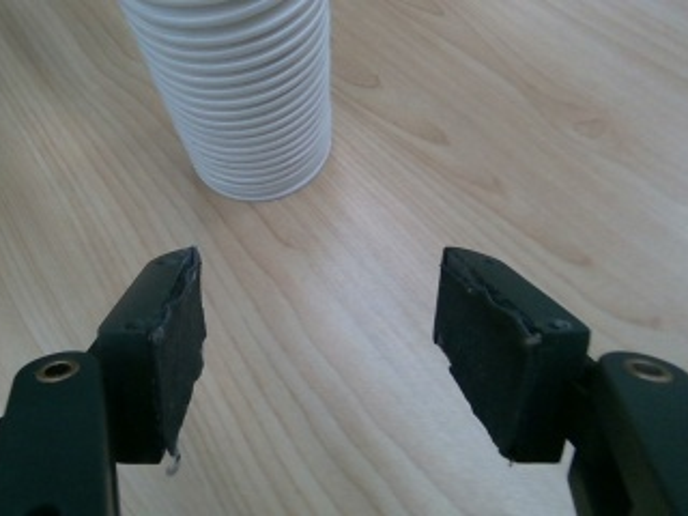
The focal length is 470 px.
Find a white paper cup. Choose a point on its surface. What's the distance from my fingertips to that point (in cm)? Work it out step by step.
Where the fingertips would meet: at (319, 285), depth ≈ 11.2 cm
White paper cup: at (237, 52), depth ≈ 14.8 cm
Forward = object depth - fingertip depth = 14.8 - 11.2 = 3.6 cm
Right of the fingertips ≈ -2.3 cm
Down from the fingertips ≈ -7.2 cm
Straight-line distance = sqrt(forward^2 + right^2 + down^2) = sqrt(3.6^2 + (-2.3)^2 + (-7.2)^2) = 8.4 cm
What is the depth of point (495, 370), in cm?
7.8
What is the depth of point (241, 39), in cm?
14.5
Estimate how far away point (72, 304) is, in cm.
21.4
